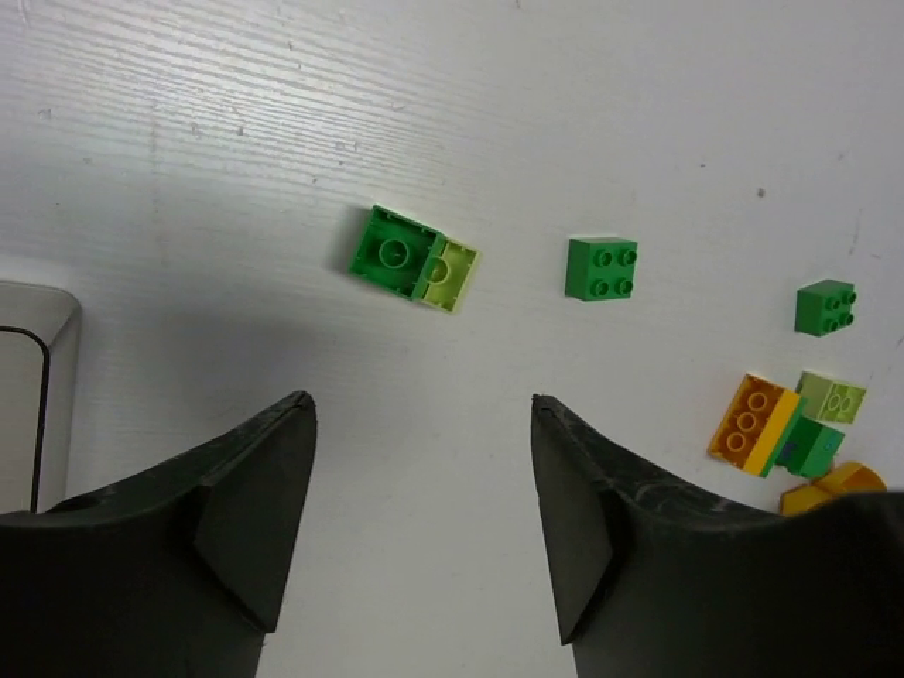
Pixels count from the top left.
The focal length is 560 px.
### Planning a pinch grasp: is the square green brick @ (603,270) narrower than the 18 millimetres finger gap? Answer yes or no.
No

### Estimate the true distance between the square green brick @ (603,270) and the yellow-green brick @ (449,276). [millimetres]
95

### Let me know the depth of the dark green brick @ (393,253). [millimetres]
244

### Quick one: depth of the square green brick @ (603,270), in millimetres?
298

